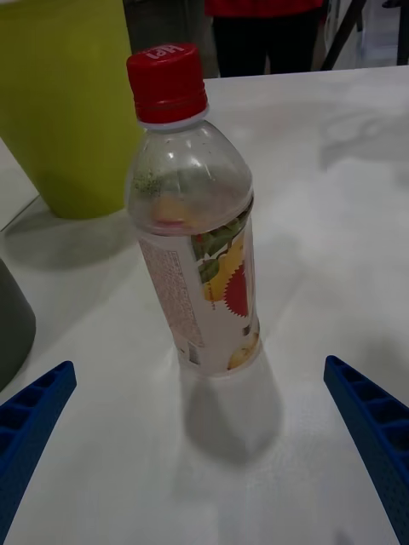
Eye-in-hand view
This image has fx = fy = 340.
When it comes to actual width, the wider of the bottle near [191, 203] and the red cap near [170, 82] is the bottle.
The position of the bottle near [191, 203], relative to the red cap near [170, 82] in the camera's left/right, up/down and forward/back directions, is 7 mm to the right, 41 mm down and 24 mm forward.
